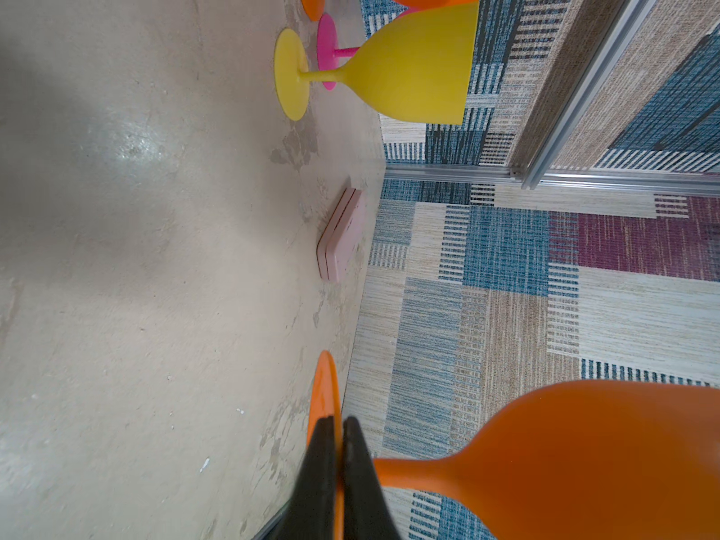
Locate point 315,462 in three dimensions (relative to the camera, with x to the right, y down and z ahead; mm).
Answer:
(-11, 44, 74)

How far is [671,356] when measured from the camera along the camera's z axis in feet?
2.235

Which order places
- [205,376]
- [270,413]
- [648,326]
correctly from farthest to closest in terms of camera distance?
[648,326] → [270,413] → [205,376]

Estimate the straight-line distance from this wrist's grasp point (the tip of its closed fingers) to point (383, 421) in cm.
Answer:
73.0

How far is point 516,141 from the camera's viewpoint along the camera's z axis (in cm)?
74.2

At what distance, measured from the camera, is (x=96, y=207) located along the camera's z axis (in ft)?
0.450

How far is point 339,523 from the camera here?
2.93 inches

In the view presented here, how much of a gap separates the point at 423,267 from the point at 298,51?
617 mm

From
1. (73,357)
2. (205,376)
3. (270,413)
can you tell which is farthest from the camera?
(270,413)

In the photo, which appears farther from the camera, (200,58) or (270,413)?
(270,413)

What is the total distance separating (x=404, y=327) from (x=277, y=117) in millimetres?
621

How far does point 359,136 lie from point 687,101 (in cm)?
58.5

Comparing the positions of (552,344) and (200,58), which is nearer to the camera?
(200,58)

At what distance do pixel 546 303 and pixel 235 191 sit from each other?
0.761 metres

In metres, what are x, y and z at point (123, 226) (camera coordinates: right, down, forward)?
(-0.126, -0.022, 0.151)

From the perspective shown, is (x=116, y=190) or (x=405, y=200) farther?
(x=405, y=200)

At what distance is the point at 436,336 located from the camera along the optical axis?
2.572 ft

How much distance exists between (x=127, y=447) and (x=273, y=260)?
18.1 centimetres

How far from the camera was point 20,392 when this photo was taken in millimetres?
118

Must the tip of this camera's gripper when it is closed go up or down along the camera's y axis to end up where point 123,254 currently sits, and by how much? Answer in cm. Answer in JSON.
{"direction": "up", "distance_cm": 5.6}

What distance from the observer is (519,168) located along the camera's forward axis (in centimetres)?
81.4

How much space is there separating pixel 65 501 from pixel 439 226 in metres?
0.830

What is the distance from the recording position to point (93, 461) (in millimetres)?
152

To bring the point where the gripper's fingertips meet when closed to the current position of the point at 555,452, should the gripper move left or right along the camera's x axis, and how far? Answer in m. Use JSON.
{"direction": "right", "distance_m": 0.068}

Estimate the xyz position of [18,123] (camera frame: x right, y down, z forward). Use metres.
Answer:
(-0.132, -0.053, 0.106)

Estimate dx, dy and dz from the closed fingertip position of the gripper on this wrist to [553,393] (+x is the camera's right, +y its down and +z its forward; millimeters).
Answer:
(75, -7, 18)

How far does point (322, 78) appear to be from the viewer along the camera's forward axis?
295 millimetres
